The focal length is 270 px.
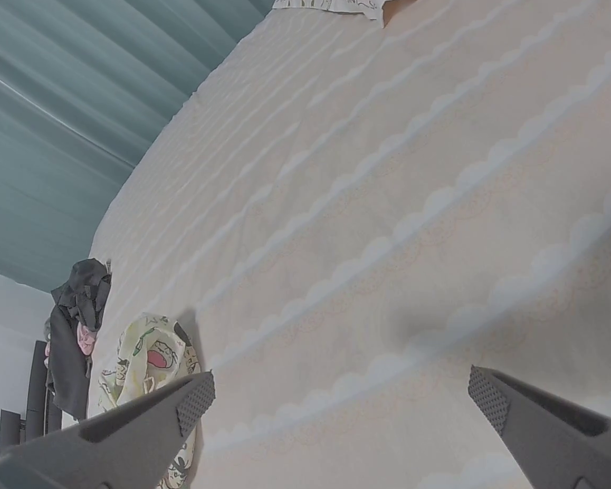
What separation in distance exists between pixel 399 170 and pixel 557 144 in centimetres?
11.8

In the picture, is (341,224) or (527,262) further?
(341,224)

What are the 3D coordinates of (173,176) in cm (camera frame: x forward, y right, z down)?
(63.5, -32.6, -16.5)

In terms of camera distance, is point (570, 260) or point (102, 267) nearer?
point (570, 260)

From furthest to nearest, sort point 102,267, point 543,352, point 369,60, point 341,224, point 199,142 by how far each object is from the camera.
1. point 102,267
2. point 199,142
3. point 369,60
4. point 341,224
5. point 543,352

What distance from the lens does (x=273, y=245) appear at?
0.272 meters

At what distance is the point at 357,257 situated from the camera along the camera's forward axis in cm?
20.2

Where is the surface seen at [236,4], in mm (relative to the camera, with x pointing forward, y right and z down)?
(1095, -382, -1206)

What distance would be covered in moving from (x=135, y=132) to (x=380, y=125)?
5.481 ft

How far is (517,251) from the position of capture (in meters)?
0.128

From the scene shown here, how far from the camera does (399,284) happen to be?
17.2cm

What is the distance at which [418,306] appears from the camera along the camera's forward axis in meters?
0.158

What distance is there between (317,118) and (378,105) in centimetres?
8.4

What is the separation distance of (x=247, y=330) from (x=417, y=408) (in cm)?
16.5

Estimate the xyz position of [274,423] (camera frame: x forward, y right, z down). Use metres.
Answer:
(0.191, -0.027, 0.139)

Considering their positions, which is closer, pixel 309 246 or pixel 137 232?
pixel 309 246

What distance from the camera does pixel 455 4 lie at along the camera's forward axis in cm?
24.1

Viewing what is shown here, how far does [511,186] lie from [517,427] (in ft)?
0.471

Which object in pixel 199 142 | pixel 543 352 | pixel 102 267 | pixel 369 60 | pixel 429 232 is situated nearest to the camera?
pixel 543 352

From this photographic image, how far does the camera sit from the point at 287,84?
421 mm

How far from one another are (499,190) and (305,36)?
53.7cm

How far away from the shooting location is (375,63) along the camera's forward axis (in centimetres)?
28.7

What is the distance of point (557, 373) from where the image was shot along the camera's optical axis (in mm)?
93
